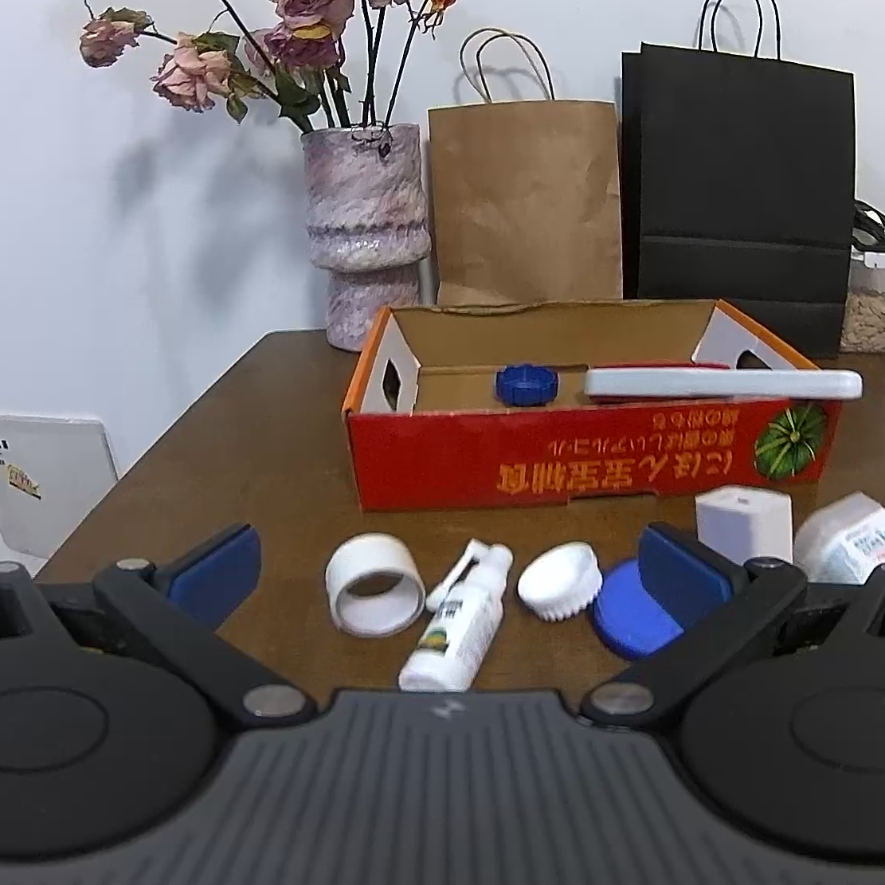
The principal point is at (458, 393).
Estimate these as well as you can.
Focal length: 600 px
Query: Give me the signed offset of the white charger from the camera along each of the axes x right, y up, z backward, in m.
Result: [0.136, -0.066, -0.245]
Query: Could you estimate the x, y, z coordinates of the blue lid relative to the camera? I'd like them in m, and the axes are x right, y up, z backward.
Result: [0.086, -0.109, -0.261]
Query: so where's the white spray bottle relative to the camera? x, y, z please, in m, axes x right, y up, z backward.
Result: [0.002, -0.106, -0.240]
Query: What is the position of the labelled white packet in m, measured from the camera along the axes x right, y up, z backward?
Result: [0.207, -0.085, -0.232]
